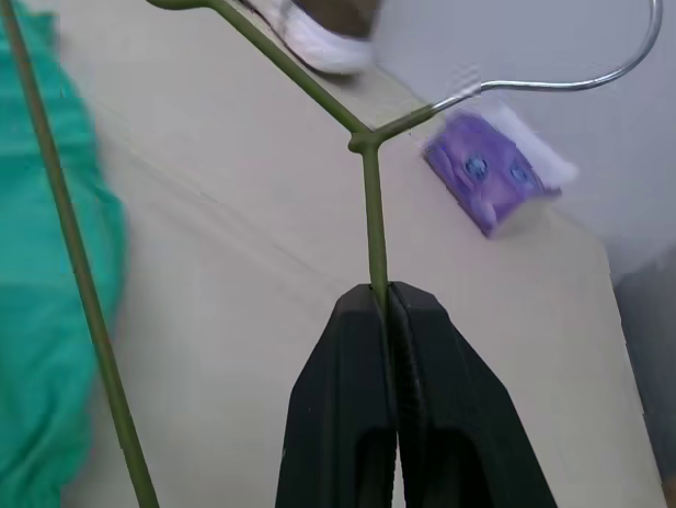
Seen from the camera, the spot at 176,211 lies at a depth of 26 cm.
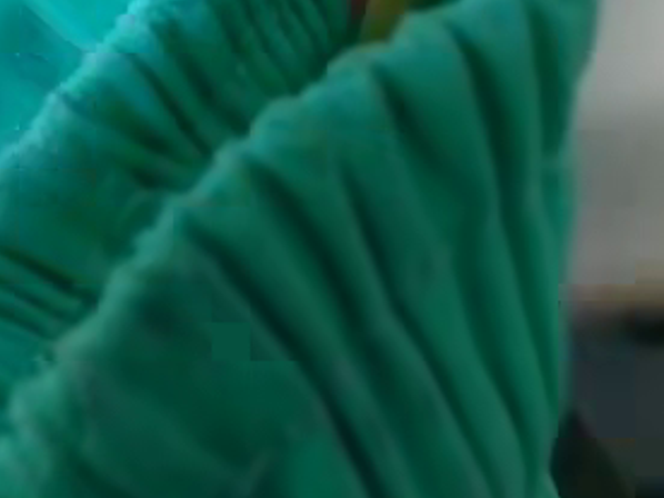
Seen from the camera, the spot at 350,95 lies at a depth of 6 cm.
